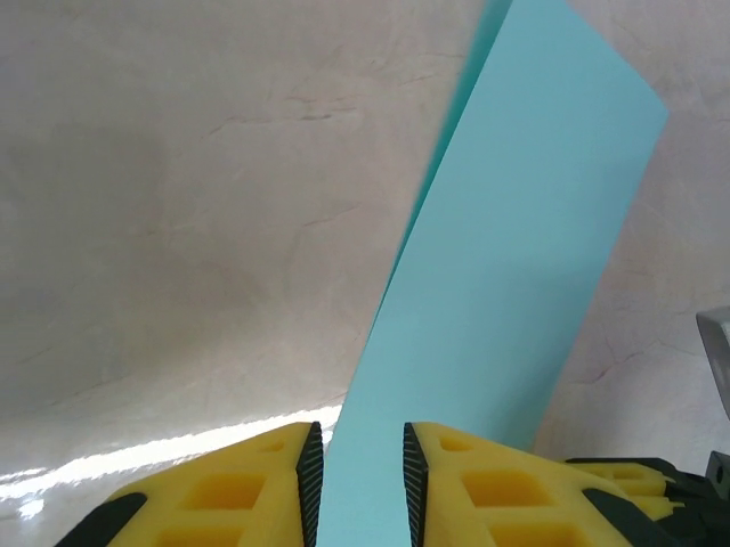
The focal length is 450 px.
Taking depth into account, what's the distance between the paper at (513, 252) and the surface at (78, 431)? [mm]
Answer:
Approximately 142 mm.
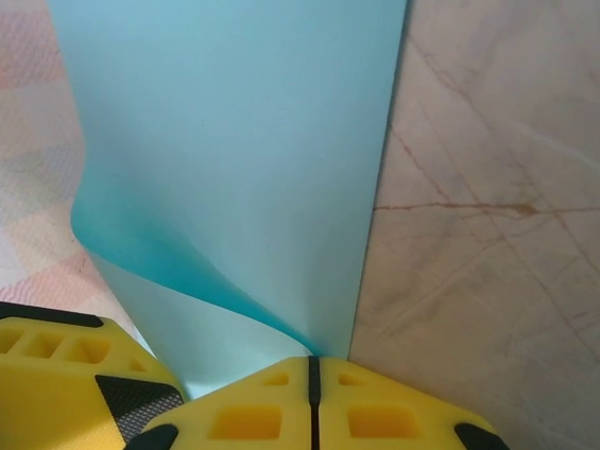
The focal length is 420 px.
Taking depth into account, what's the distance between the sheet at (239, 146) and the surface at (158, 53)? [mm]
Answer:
Approximately 26 mm.
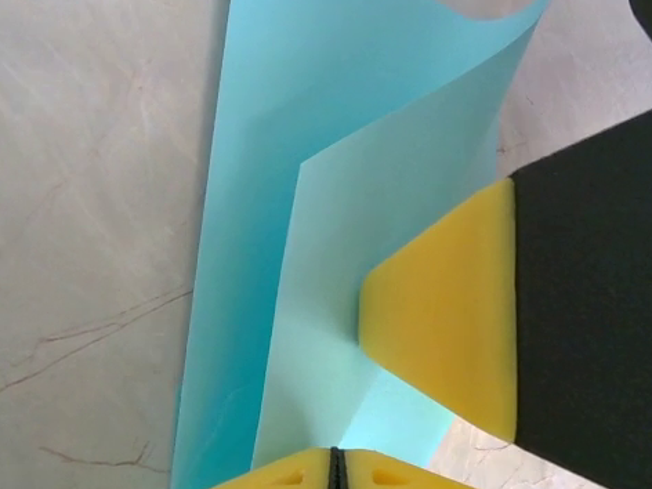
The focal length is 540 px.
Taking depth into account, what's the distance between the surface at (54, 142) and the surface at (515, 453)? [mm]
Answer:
Approximately 158 mm.
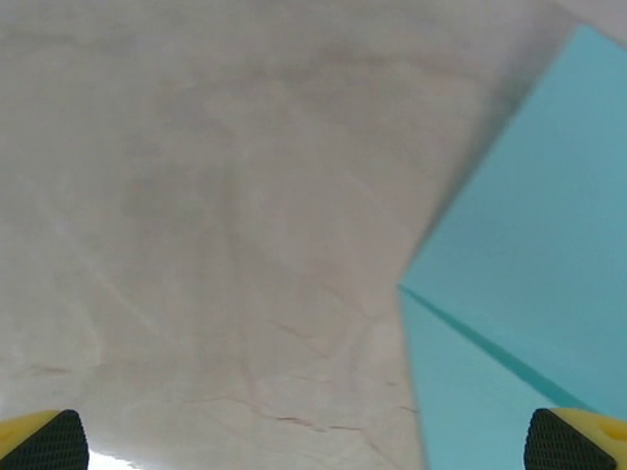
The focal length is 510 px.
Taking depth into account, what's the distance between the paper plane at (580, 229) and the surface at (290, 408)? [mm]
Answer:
Approximately 117 mm.
